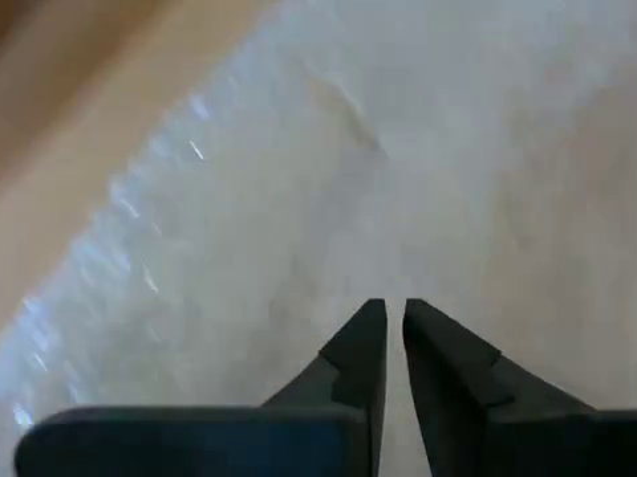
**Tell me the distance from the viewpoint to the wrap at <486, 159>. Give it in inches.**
7.7in

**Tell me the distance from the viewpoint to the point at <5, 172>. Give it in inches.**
6.4in

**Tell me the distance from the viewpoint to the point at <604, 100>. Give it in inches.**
8.8in

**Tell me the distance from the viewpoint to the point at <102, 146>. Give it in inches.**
6.8in

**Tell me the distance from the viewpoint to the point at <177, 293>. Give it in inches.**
6.0in

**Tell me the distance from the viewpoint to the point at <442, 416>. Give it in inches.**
2.8in

